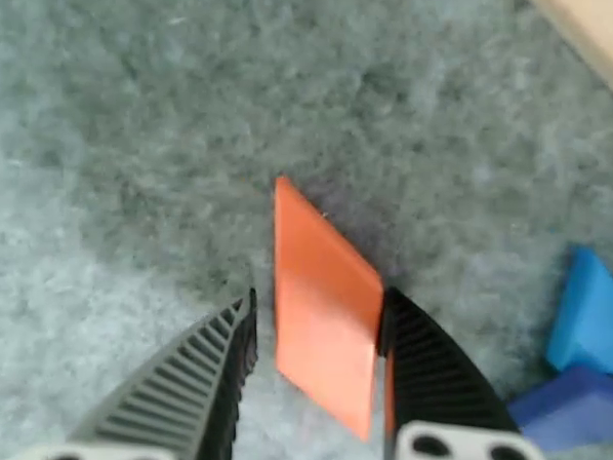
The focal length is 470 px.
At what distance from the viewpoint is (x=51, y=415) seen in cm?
13.6

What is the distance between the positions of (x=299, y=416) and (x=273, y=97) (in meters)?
0.091

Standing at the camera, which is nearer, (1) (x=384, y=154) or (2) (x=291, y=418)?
(1) (x=384, y=154)

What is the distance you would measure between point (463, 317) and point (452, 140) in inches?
1.89

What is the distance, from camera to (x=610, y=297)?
0.113m

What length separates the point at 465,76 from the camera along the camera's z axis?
0.328 feet

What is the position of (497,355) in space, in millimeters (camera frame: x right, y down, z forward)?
(52, 34, 130)

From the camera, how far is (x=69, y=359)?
0.420ft

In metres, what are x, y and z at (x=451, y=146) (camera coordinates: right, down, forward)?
(0.033, -0.019, 0.106)

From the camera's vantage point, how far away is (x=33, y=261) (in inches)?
4.59

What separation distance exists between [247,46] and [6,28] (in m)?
0.049

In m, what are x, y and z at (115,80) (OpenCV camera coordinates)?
(-0.041, -0.032, 0.100)

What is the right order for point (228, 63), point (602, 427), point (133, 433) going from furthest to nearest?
point (602, 427) → point (228, 63) → point (133, 433)

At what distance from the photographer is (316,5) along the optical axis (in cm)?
9.4

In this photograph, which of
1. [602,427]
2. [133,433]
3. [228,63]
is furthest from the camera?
[602,427]

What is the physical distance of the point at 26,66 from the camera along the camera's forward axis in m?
0.097

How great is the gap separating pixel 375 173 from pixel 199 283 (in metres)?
0.052

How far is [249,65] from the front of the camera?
3.88 inches

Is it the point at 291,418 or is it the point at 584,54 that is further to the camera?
the point at 291,418

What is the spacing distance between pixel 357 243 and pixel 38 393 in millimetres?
100

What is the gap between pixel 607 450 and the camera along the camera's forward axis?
0.470ft
